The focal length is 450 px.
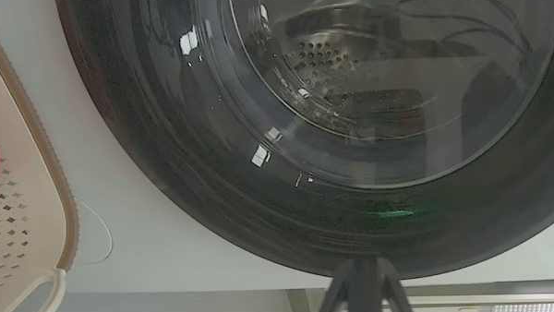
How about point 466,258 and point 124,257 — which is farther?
point 124,257

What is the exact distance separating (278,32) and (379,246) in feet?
0.74

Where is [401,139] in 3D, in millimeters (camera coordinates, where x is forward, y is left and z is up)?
(429, -120, 16)

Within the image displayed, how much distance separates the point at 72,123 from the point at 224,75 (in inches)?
6.26

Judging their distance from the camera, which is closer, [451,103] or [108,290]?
[451,103]

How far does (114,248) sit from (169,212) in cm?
9.6

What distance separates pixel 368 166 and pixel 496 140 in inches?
4.91

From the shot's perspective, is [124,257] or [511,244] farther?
[124,257]

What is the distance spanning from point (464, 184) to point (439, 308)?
1.47m

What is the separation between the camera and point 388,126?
431 millimetres

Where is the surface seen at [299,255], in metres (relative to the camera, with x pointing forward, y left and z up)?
(0.449, -0.023, -0.100)

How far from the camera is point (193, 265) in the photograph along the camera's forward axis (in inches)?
21.63

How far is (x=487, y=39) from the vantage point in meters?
0.37

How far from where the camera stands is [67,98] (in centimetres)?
47.2

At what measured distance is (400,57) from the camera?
0.41 m

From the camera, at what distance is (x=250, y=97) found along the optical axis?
1.498 feet

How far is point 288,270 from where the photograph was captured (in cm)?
52.8

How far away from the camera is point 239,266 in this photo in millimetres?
535

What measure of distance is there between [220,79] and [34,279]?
0.26m

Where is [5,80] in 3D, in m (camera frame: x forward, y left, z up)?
(0.452, 0.237, 0.065)

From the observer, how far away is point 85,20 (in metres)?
0.39
